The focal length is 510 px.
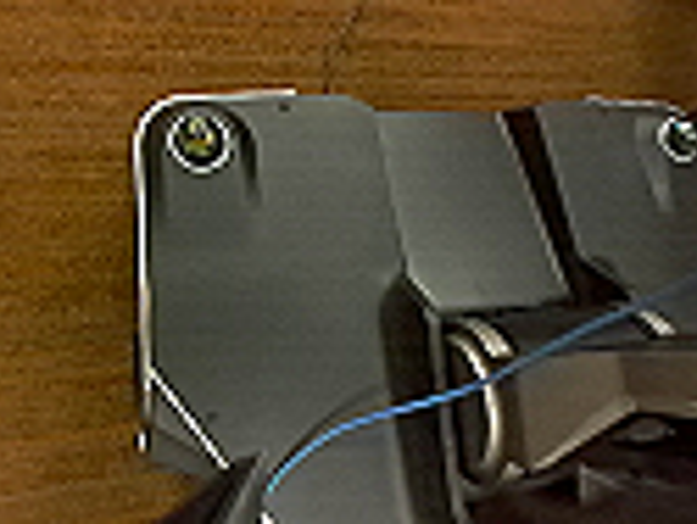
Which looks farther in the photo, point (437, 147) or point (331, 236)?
point (437, 147)

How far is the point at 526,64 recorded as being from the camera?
35.45 inches

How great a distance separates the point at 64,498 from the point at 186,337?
39.7 cm

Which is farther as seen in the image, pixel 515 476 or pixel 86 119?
pixel 86 119

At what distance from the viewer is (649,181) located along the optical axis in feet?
1.907

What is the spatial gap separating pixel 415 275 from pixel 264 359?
0.562 feet

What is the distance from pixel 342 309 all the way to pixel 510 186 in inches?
10.15

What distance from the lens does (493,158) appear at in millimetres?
574

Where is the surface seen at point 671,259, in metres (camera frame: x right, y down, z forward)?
(0.354, -0.003, 0.561)

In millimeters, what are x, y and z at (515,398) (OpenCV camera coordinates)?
(112, 92, 342)

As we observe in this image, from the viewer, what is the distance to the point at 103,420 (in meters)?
0.652

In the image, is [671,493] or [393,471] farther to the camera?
[393,471]

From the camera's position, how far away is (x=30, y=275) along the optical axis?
2.136 feet

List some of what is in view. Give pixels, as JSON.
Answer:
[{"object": "thin blue cable", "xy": [432, 398]}]

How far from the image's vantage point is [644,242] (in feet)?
1.821

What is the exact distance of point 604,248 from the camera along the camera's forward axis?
53.8cm

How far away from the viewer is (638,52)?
961 millimetres

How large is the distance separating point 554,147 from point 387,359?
0.311 m
